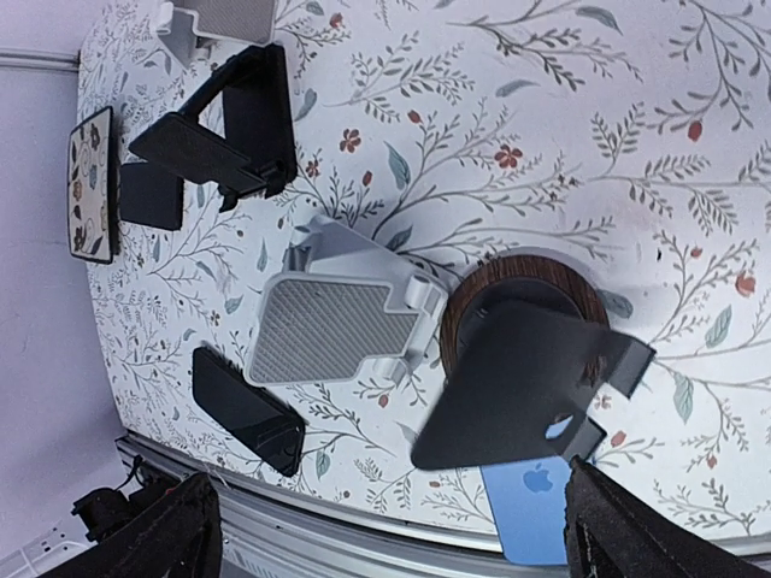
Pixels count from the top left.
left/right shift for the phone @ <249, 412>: left 12.3 centimeters
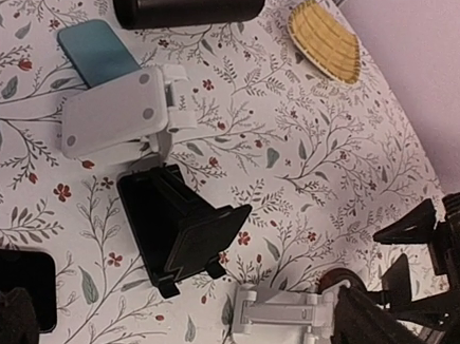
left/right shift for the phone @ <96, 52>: left 10.3 centimeters
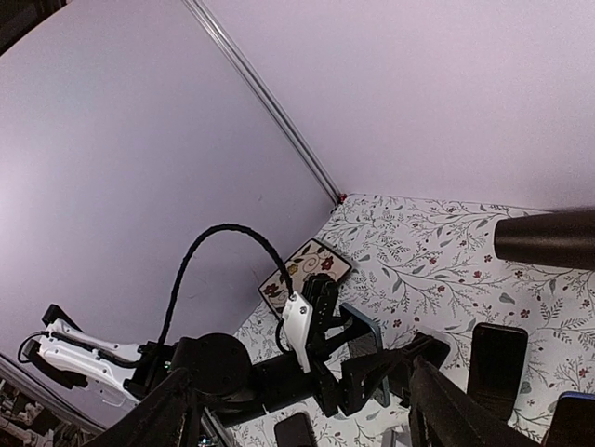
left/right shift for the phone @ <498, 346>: right 23.5 centimeters
